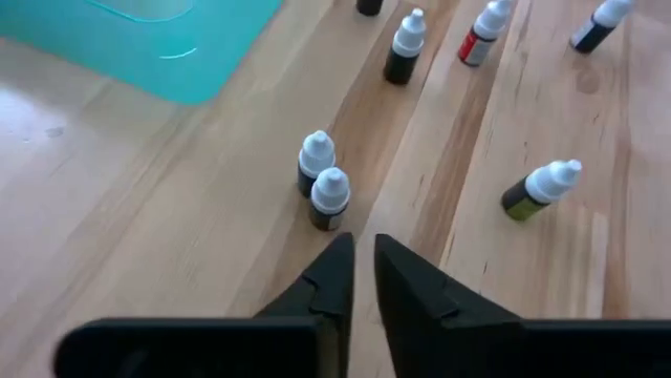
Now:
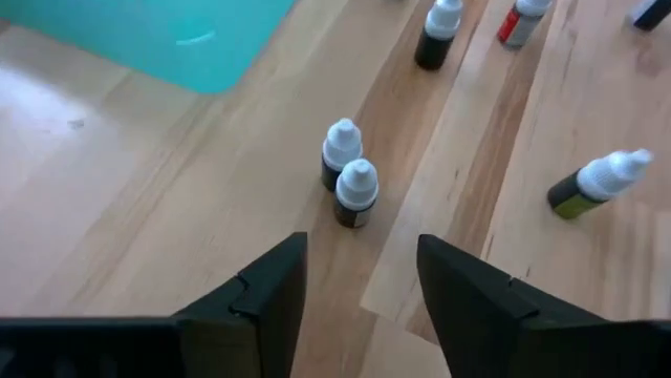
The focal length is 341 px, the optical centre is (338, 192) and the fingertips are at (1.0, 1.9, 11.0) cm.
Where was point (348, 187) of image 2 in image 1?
[322, 193]
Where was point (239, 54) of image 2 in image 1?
[219, 67]
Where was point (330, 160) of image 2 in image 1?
[306, 167]
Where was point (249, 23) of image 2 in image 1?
[228, 39]
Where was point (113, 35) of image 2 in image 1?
[96, 47]
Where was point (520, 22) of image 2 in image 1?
[477, 44]
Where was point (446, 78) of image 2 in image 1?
[412, 92]
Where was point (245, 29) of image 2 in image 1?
[225, 45]
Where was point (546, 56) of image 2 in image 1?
[501, 74]
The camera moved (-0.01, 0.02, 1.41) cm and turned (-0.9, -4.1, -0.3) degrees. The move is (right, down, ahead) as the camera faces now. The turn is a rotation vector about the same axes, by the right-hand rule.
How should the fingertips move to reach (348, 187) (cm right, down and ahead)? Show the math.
Same point in image 1: (322, 193)
Lens distortion: small
With the camera's turn undone = (322, 193) rotated by (0.9, 4.1, 0.3) degrees = (346, 188)
Disparity in x = 346 − 348 = -2 px, too small to triangulate
Depth ≈ 13.6 cm
Right of the camera = (x − centre x) × depth / focal length = (348 − 338) × 13.6 / 341 = 0.4 cm
Down from the camera = (y − centre y) × depth / focal length = (187 − 192) × 13.6 / 341 = -0.2 cm
From the fingertips = (right, down, depth) − fingertips = (0.4, -0.2, 13.6) − (1.0, 1.9, 11.0) = (-0.6, -2.1, 2.6) cm
Between the fingers? no
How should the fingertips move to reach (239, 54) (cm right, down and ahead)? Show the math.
Same point in image 1: (219, 67)
Lens distortion: small
With the camera's turn undone = (219, 67) rotated by (0.9, 4.1, 0.3) degrees = (246, 63)
Disparity in y = 63 − 54 = 9 px, too small to triangulate
Depth ≈ 19.2 cm
Right of the camera = (x − centre x) × depth / focal length = (239 − 338) × 19.2 / 341 = -5.6 cm
Down from the camera = (y − centre y) × depth / focal length = (54 − 192) × 19.2 / 341 = -7.8 cm
From the fingertips = (right, down, depth) − fingertips = (-5.6, -7.8, 19.2) − (1.0, 1.9, 11.0) = (-6.6, -9.7, 8.2) cm
Between the fingers? no
